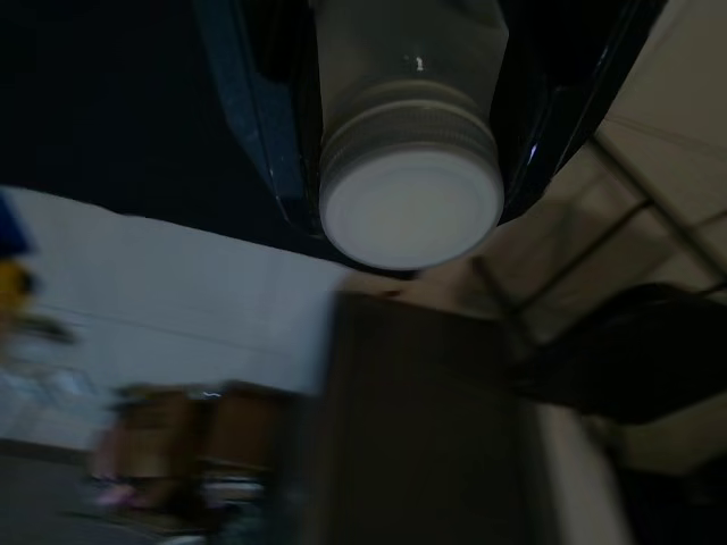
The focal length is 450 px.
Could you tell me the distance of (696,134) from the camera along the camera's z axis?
910 millimetres

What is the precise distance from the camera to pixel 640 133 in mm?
915

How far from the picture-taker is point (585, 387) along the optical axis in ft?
2.99

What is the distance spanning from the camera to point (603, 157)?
0.90m

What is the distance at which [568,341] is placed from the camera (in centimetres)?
84.1

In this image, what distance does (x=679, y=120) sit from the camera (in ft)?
2.92

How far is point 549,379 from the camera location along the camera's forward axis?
0.90 meters
